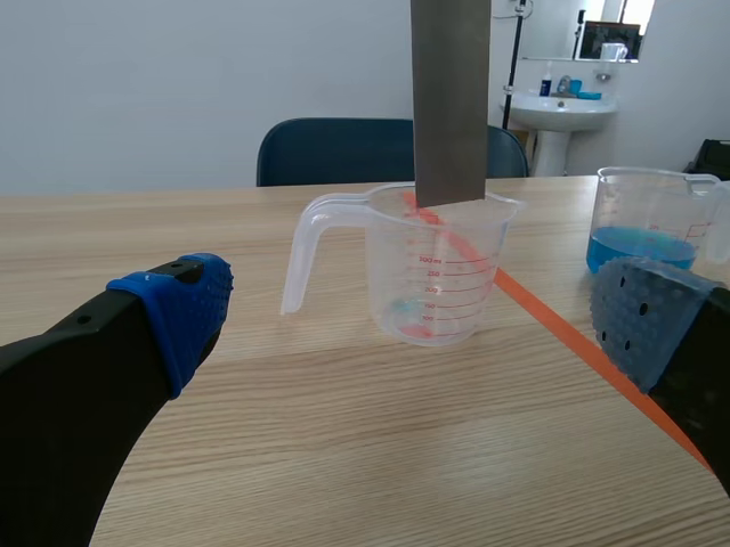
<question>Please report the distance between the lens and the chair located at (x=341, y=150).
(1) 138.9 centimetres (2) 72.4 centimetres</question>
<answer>2</answer>
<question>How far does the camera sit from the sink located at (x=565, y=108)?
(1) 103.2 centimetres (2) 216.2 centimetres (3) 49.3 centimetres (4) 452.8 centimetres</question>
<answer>2</answer>
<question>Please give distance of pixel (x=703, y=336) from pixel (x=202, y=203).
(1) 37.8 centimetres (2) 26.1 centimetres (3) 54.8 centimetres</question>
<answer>3</answer>
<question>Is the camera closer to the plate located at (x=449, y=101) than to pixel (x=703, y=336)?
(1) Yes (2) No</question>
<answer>2</answer>
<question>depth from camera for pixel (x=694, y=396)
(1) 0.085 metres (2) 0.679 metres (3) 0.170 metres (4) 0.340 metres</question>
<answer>1</answer>
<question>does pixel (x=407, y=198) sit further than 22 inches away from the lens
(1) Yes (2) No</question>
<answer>2</answer>
